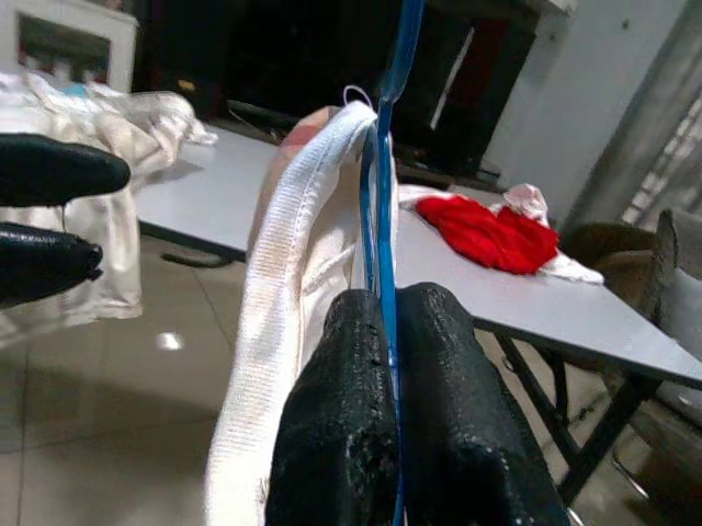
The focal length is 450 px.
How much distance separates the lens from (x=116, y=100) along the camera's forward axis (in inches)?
27.12

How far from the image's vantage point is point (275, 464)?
0.061 m

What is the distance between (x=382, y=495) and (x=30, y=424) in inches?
49.45

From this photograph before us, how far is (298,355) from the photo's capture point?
138 mm

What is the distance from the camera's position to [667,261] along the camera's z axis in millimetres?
1188

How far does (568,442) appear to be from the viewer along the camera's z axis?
788mm

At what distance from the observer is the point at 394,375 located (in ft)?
0.249

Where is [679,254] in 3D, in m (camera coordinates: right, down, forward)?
(0.900, -0.004, 1.189)

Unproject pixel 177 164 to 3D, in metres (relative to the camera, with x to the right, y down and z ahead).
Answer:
(-0.279, -0.150, 0.731)

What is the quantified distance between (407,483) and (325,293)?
0.094 m

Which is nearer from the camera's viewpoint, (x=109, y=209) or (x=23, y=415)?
(x=109, y=209)

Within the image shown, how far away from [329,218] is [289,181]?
0.070 feet

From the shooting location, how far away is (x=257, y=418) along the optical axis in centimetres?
12.0

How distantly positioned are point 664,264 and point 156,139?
50.18 inches

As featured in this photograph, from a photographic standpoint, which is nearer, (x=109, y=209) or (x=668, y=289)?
(x=109, y=209)

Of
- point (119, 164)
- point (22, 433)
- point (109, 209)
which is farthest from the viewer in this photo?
point (22, 433)

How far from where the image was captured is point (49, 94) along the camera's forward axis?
65.2 centimetres

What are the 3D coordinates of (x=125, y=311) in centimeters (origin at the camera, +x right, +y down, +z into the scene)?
(-24.0, 6.0, 48.2)

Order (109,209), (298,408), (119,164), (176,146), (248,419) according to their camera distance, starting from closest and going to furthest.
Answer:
1. (298,408)
2. (248,419)
3. (119,164)
4. (109,209)
5. (176,146)

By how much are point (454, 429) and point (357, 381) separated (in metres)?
0.015

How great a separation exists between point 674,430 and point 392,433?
4.598 feet

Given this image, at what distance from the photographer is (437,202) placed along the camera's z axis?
90.9 centimetres

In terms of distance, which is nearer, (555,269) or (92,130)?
(92,130)
